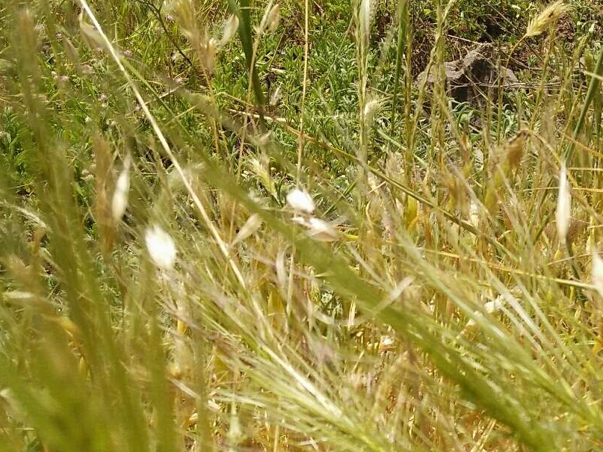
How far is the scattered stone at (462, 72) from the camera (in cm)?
255.5
